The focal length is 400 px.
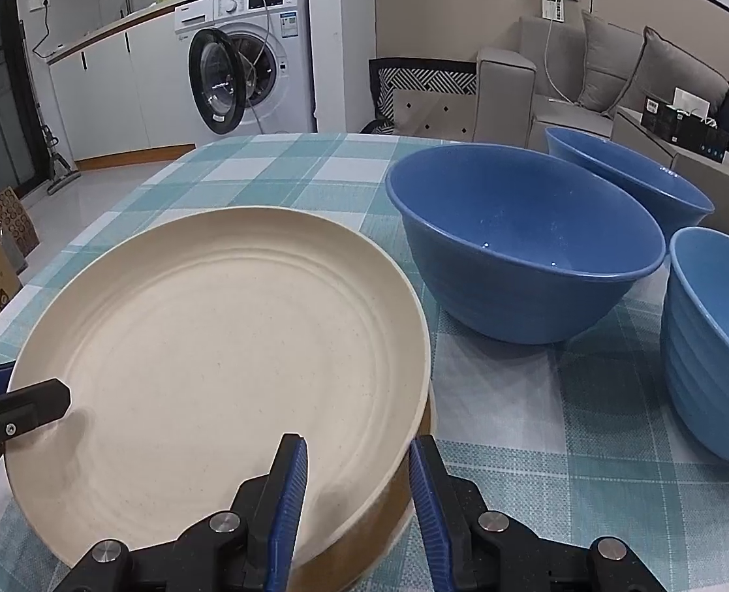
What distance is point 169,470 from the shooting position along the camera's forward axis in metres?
0.136

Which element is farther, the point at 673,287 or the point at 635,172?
the point at 635,172

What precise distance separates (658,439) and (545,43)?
1870 mm

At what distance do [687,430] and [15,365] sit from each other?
1.246ft

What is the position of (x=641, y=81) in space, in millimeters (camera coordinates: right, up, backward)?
(1032, 851, -1079)

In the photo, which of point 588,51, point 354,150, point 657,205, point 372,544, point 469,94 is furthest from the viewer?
point 469,94

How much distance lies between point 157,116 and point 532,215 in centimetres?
217.2

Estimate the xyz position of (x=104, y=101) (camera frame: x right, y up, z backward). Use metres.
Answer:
(-1.496, 1.208, -1.786)

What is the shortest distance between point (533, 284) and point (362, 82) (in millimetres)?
1838

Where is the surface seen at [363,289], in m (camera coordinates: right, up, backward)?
(-0.001, 0.003, -0.194)

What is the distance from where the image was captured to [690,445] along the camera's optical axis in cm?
17.0

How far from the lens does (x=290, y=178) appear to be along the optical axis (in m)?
0.449

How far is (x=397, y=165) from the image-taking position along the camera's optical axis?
23.9cm

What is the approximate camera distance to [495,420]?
196mm

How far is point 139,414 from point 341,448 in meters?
0.094

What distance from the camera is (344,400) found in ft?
0.526

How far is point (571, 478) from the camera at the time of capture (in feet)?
0.543

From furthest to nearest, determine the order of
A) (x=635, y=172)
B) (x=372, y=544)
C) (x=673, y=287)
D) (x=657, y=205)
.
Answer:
(x=635, y=172)
(x=657, y=205)
(x=673, y=287)
(x=372, y=544)

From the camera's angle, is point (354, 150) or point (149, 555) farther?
point (354, 150)

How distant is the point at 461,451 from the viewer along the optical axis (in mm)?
182

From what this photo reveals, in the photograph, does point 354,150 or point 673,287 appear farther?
point 354,150

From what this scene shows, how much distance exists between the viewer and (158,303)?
201 mm

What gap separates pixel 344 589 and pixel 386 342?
0.102m
